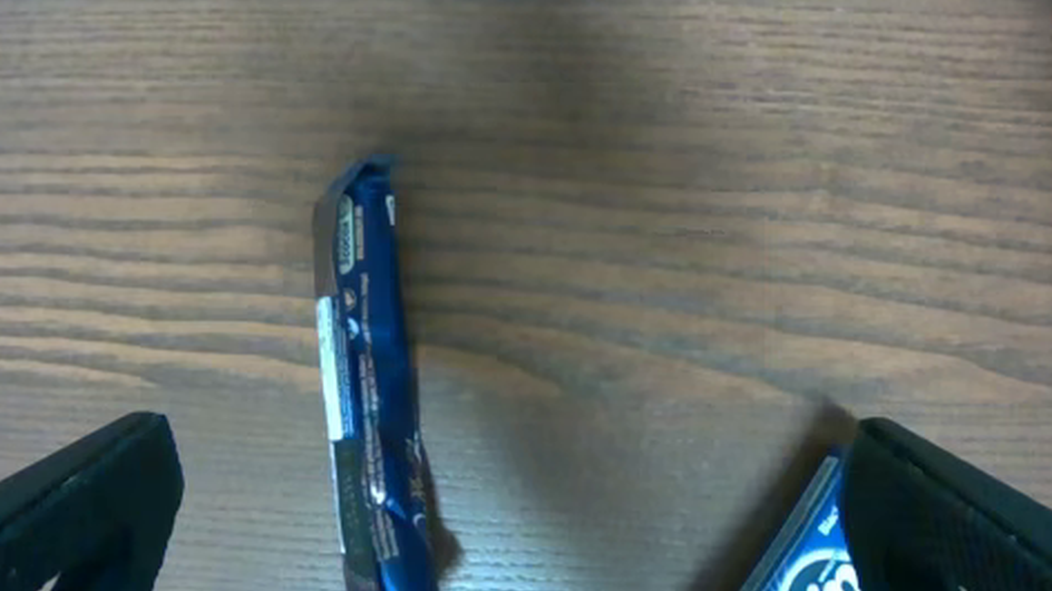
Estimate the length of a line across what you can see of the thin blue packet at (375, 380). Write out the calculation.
Real size: about 2.8 cm
Opposite edges: (324, 386), (415, 376)
Size in the image = sqrt((415 - 324)^2 + (386 - 376)^2) = 92 px
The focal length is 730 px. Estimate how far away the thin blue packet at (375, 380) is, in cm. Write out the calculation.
Distance = focal length * real size / size in the image = 730 * 2.8 / 92 = 22.2 cm
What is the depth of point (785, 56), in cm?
26.3
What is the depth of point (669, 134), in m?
0.26
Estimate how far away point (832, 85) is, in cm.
26.0
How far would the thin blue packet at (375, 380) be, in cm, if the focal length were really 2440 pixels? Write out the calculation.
Distance = focal length * real size / size in the image = 2440 * 2.8 / 92 = 74.3 cm
